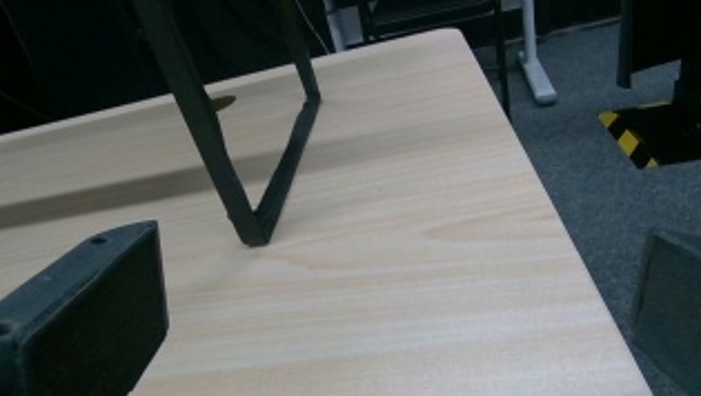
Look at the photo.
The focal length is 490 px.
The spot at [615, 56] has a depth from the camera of 184 cm.
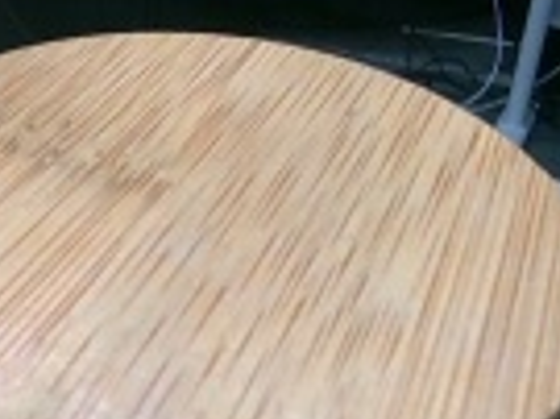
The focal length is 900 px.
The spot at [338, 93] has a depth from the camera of 8 cm.
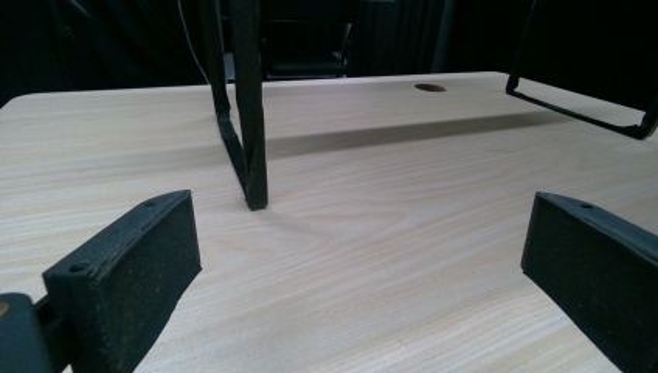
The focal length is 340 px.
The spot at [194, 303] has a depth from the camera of 16 cm.
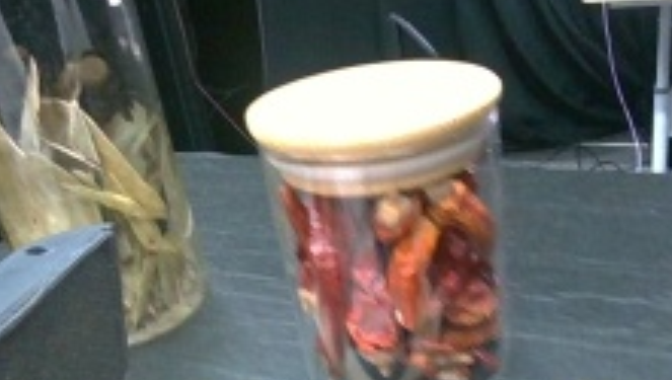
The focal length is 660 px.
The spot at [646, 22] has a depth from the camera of 190 cm.
